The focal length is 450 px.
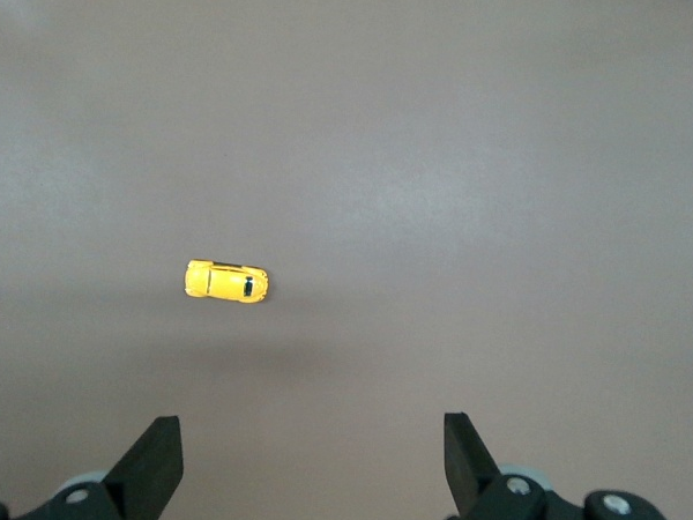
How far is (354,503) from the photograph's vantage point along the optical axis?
0.606m

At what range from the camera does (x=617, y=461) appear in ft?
1.980

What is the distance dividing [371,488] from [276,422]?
0.157 m

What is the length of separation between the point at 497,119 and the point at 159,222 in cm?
46.1

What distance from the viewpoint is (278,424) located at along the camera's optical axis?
600 mm

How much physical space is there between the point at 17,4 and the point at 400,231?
1.893ft

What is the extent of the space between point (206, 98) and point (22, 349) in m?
0.417

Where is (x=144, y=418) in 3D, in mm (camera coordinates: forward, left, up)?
(598, 272, -214)

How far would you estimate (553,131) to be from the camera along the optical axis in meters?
0.580

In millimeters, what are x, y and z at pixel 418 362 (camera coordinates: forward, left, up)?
(596, -96, -136)

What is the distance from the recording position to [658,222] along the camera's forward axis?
586mm

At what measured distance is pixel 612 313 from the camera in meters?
0.593

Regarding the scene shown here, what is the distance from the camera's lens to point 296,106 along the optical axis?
1.896ft

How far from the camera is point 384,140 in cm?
58.0

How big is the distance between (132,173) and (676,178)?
28.12 inches

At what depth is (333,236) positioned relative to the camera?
1.926 feet

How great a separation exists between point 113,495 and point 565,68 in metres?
0.654

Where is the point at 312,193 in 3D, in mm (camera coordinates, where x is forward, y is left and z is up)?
(584, 45, 87)
